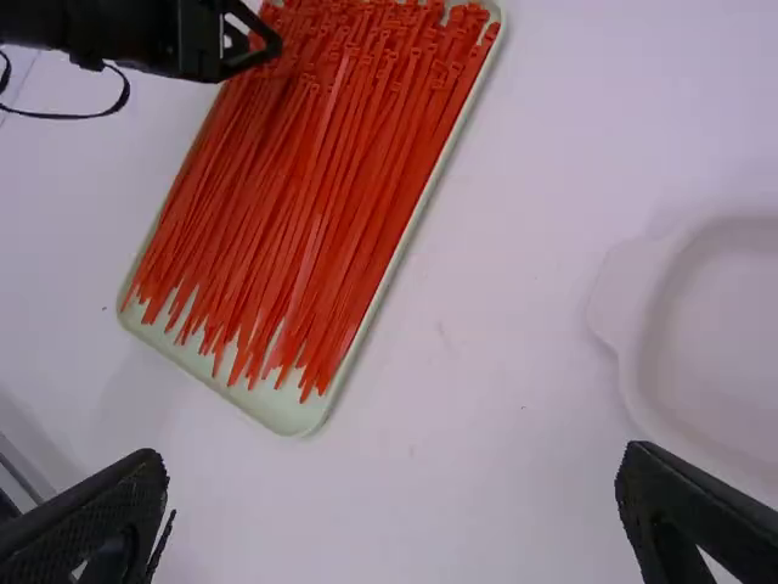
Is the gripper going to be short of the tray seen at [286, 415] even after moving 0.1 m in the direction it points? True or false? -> true
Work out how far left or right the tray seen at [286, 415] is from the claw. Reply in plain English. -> Around 0.081 m left.
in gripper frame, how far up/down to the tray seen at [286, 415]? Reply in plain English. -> Move 0.166 m down.
